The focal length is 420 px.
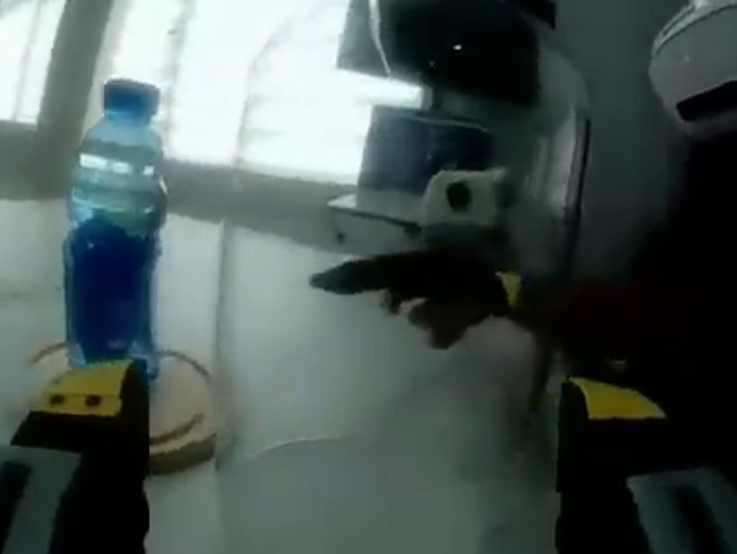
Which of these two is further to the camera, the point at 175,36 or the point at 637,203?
the point at 175,36

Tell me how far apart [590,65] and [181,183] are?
1.674 metres

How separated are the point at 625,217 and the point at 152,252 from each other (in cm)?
127.4

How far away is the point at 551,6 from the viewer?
934mm

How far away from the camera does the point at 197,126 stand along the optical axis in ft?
5.250

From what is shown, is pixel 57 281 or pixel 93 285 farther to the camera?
pixel 57 281

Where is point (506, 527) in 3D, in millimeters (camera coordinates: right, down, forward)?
(80, 154, 206)

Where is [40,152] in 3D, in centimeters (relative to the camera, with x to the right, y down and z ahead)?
(-214.9, -68.5, 199.0)

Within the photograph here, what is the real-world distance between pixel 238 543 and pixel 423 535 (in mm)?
98

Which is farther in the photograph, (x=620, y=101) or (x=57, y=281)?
(x=620, y=101)

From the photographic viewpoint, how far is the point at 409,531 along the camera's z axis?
20.4 cm

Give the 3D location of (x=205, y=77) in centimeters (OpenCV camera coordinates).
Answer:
(-72.1, -84.1, 155.5)

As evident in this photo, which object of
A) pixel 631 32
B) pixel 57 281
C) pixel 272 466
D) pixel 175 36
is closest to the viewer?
pixel 272 466

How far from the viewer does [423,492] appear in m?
0.240

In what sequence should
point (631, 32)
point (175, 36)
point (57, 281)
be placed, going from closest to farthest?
point (57, 281)
point (631, 32)
point (175, 36)

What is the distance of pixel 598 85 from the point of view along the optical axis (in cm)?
106.4

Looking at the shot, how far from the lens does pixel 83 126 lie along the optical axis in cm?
185.0

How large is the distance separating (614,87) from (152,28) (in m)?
2.100

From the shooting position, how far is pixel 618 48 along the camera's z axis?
3.323ft

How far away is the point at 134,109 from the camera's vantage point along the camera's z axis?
8.23 inches

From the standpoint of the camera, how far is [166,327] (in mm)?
413

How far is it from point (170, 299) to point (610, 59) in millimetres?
1363

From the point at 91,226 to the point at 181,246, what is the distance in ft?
2.071
